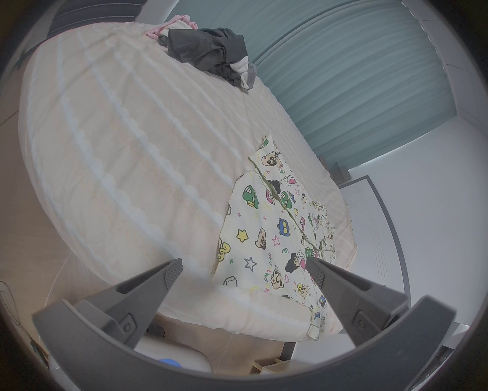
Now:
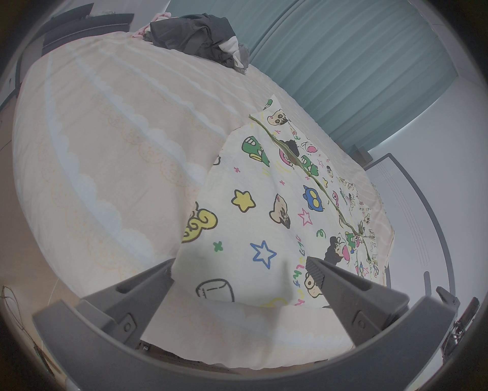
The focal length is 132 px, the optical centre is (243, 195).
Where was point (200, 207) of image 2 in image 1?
[222, 241]
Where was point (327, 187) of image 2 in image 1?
[297, 216]
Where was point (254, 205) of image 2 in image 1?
[247, 238]
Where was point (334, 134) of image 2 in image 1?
[320, 149]
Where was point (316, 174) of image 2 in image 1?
[290, 207]
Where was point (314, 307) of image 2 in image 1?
[275, 294]
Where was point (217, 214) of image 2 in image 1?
[230, 244]
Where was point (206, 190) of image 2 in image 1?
[224, 230]
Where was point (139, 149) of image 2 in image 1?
[184, 204]
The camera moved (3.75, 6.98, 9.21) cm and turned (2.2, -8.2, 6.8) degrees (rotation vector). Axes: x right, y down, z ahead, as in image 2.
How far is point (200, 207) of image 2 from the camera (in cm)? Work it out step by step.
Same point in image 1: (222, 241)
Lens distortion: small
Without the rotation = (222, 241) rotated by (-2.2, 8.2, -6.8) degrees = (247, 247)
Disparity in x = 247 - 200 = 47 px
Pixels from centre = 247 - 243 = 4 px
Depth = (focal length * move right - pixels from centre * move ahead) / disparity = (132 * 3.75 - 4 * 9.21) / 47 = (495 - 36.84) / 47 = 458.16 / 47 = 9.7 cm
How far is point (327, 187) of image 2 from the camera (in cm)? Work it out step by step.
Same point in image 1: (297, 216)
Lens distortion: too large to triangulate
Estimated depth ≈ 26.2 cm
